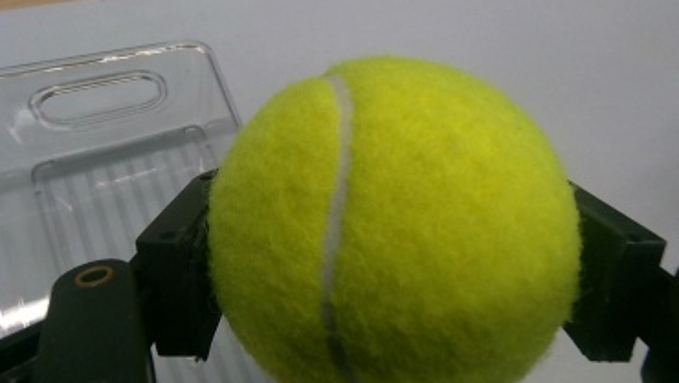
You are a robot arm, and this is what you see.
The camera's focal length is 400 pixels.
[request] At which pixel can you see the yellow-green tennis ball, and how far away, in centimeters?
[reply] (389,233), 5.6 centimeters
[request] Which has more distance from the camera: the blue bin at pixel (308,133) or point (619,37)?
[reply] No blue bin in this image.
